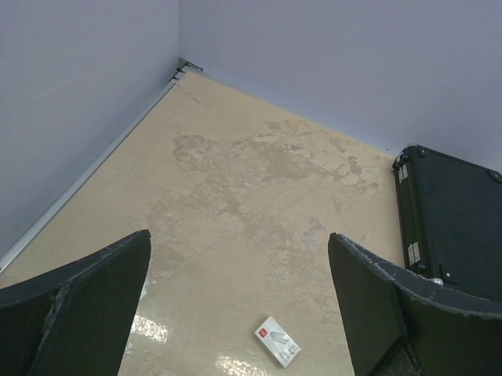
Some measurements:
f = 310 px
For the next grasp on the small white card near x=274, y=337, shift left or shift right?
Right, judging by the image.

how far in front of the tool tip is the small white card near x=274, y=337, along the approach
Estimated 3.3 cm.

